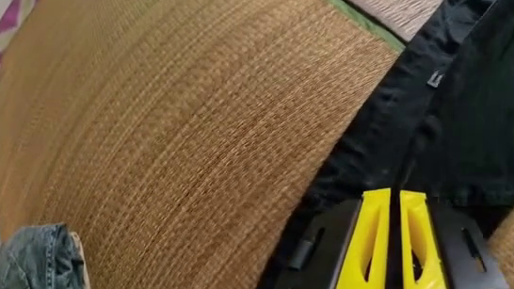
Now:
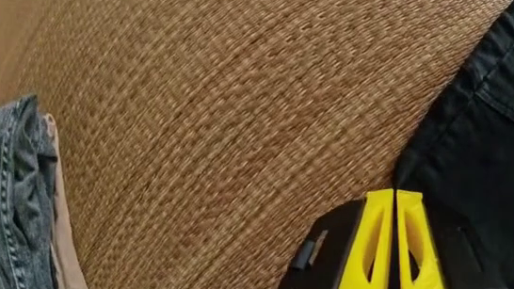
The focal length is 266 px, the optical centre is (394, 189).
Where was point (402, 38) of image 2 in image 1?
[268, 179]
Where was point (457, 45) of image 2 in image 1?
[305, 174]
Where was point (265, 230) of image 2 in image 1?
out of view
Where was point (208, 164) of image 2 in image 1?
[172, 269]
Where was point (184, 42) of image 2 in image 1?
[151, 195]
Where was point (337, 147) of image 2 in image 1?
[237, 256]
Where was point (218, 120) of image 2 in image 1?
[175, 243]
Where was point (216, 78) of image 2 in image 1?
[170, 218]
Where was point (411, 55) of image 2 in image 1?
[274, 189]
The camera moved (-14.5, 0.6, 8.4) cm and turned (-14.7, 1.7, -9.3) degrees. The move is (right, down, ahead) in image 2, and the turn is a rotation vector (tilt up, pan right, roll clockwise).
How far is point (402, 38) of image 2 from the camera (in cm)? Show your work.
Same point in image 1: (268, 179)
Lens distortion: too large to triangulate
Estimated depth: about 17.4 cm
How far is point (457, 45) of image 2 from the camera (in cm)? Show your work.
Same point in image 1: (305, 174)
Lens distortion: too large to triangulate
Estimated depth: about 18.3 cm
